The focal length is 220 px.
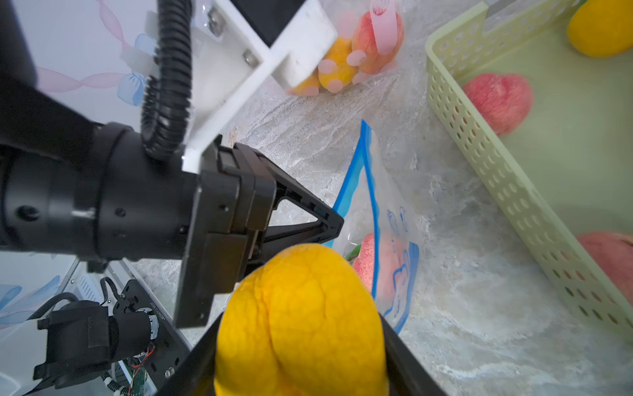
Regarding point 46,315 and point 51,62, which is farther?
point 51,62

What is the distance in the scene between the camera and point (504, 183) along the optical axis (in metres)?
0.207

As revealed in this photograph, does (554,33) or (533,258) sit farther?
(554,33)

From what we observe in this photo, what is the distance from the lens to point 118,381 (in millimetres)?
374

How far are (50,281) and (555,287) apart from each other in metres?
0.874

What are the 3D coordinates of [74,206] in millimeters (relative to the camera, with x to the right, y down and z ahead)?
(-85, 3, 83)

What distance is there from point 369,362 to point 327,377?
1.3cm

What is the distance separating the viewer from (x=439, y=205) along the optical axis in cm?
27.3

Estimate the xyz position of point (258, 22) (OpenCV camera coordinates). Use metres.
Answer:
(-0.018, -0.067, 0.090)

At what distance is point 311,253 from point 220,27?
0.309 ft

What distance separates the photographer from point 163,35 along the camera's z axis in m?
0.076

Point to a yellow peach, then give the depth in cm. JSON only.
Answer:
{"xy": [302, 301], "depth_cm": 7.1}

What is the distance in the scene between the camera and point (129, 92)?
0.495 m

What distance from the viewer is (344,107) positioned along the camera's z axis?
357 millimetres

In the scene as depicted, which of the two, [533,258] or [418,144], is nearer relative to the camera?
[533,258]

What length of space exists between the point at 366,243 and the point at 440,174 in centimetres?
13.1

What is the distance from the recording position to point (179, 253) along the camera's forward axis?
0.108 m

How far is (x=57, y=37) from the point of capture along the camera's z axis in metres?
0.383
